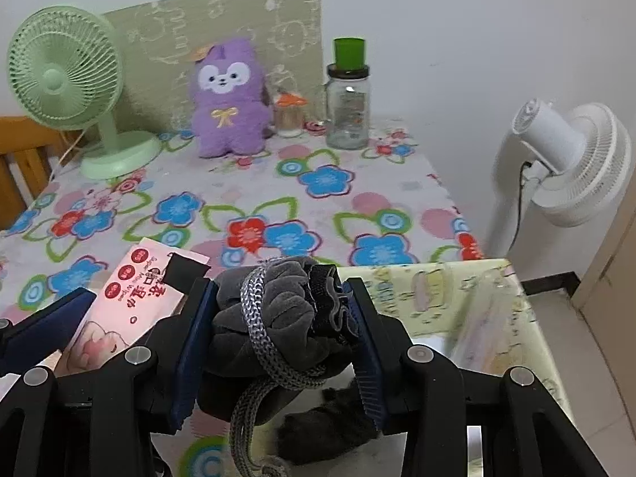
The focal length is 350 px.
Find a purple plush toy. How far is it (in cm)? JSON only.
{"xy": [231, 115], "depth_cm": 57.6}
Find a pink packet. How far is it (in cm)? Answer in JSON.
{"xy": [133, 298], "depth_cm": 13.5}
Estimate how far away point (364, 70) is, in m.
0.520
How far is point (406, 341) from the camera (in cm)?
8.4
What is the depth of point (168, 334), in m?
0.086
